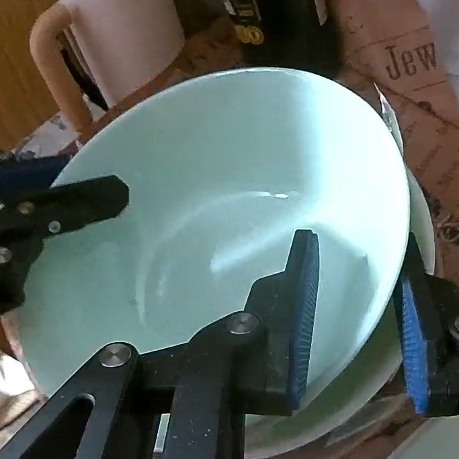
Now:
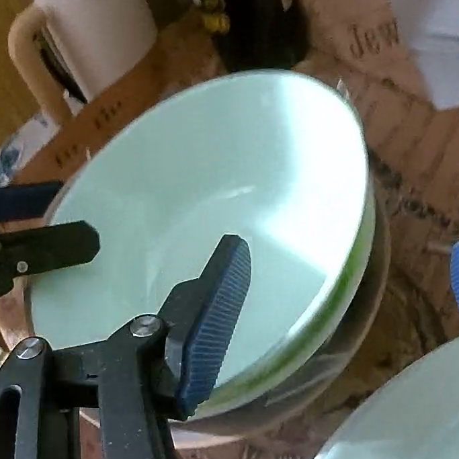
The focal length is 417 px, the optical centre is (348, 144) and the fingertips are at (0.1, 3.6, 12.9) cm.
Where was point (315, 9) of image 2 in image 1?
[351, 26]
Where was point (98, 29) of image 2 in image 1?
[124, 32]
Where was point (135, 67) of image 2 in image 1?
[160, 74]
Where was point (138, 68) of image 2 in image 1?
[163, 75]
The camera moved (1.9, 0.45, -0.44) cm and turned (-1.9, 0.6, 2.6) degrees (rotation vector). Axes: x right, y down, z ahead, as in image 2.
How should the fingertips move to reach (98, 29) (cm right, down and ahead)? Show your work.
In image 1: (124, 32)
Lens distortion: too large to triangulate
Estimated depth ≈ 25.2 cm
Right of the camera ≈ -18.0 cm
Down from the camera ≈ -8.3 cm
Offset = (right, down, depth) - fingertips = (-18.0, -8.3, 25.2) - (0.1, 3.6, 12.9) = (-18.1, -11.9, 12.3) cm
Would the fingertips close on that exact spot? no
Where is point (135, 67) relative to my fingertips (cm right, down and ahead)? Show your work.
In image 1: (160, 74)
Lens distortion: too large to triangulate
Estimated depth ≈ 28.8 cm
Right of the camera ≈ -16.5 cm
Down from the camera ≈ -6.0 cm
Offset = (right, down, depth) - fingertips = (-16.5, -6.0, 28.8) - (0.1, 3.6, 12.9) = (-16.6, -9.6, 15.9) cm
Would the fingertips close on that exact spot? no
